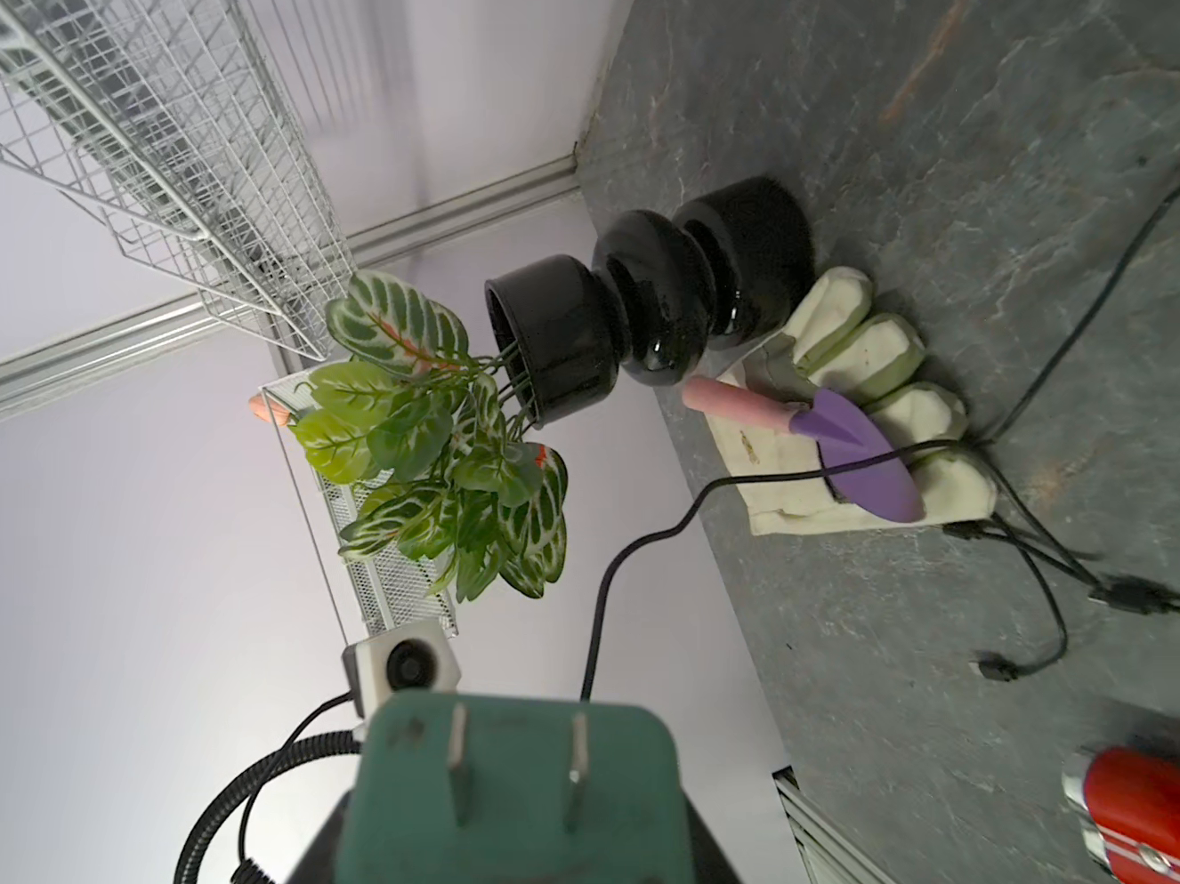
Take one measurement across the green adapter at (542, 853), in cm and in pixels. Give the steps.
Physical size ≈ 3.9 cm
Opposite edges: (340, 839), (692, 865)
Size in pixels = √((692 - 340)² + (865 - 839)²) = 353 px
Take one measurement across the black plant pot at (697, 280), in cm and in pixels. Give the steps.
Physical size ≈ 9.6 cm
Opposite edges: (615, 218), (692, 368)
Size in pixels = √((692 - 615)² + (368 - 218)²) = 169 px
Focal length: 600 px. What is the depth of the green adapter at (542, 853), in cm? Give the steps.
Distance from the camera = focal length · physical size / size in pixels = 600 · 3.9 / 353 = 6.6 cm
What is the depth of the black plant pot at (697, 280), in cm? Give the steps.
Distance from the camera = focal length · physical size / size in pixels = 600 · 9.6 / 169 = 34.1 cm
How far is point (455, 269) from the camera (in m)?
0.72
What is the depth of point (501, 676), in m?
0.70
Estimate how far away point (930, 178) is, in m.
0.26
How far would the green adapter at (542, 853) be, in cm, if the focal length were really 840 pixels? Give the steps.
Distance from the camera = focal length · physical size / size in pixels = 840 · 3.9 / 353 = 9.3 cm
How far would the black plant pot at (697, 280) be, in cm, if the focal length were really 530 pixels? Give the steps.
Distance from the camera = focal length · physical size / size in pixels = 530 · 9.6 / 169 = 30.1 cm
